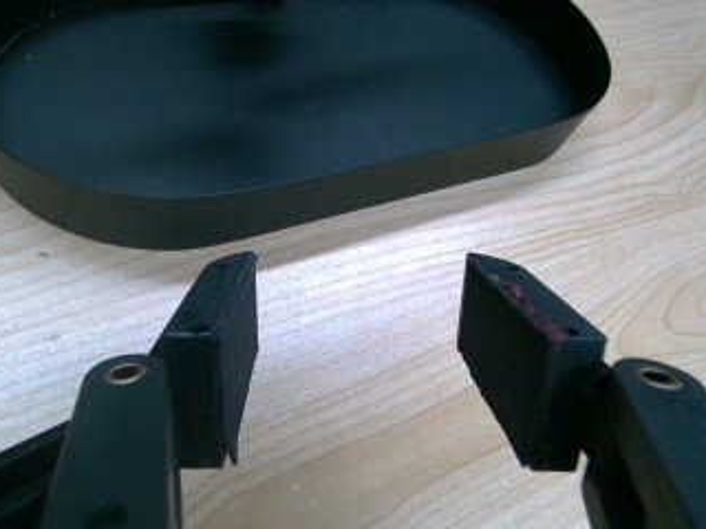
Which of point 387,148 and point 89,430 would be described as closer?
point 89,430

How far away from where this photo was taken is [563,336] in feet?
0.239

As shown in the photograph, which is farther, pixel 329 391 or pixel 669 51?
pixel 669 51

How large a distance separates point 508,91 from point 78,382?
0.246 meters

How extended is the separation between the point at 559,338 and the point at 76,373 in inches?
5.15

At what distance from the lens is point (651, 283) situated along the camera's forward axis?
21.7cm

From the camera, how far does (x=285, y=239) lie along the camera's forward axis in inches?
7.09

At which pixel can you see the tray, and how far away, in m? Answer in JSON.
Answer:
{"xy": [287, 208], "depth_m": 0.169}

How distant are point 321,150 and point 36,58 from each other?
12.8cm

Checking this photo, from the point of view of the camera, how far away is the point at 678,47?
346 mm

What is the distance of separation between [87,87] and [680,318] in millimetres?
267

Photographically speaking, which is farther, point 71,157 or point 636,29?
point 636,29

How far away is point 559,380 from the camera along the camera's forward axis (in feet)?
0.242

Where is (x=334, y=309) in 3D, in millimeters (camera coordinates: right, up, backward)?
(-7, -16, -170)

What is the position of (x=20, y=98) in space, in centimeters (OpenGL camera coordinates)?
(-13.3, 6.7, -18.1)

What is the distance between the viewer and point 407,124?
0.228 m

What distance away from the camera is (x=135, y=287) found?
154 mm

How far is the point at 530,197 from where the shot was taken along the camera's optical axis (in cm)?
22.7
